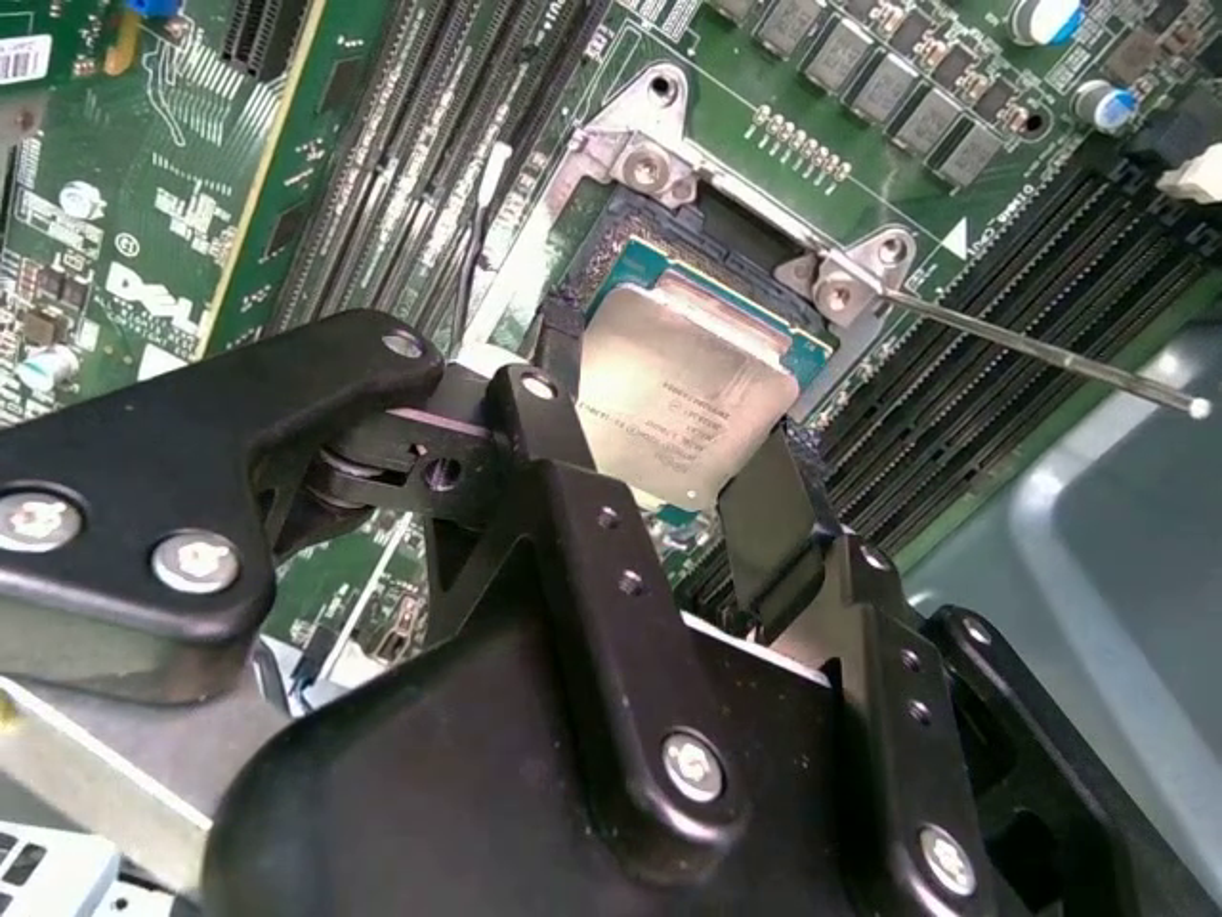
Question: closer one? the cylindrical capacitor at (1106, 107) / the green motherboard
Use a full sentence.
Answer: Between the cylindrical capacitor at (1106, 107) and the green motherboard, the one closer to the camera is the cylindrical capacitor.

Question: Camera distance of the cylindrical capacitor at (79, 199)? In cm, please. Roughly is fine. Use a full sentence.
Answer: The scene depth at the cylindrical capacitor at (79, 199) is 16 centimeters.

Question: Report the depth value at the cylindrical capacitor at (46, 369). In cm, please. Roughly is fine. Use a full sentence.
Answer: In camera coordinates, the cylindrical capacitor at (46, 369) has a depth of 17 centimeters.

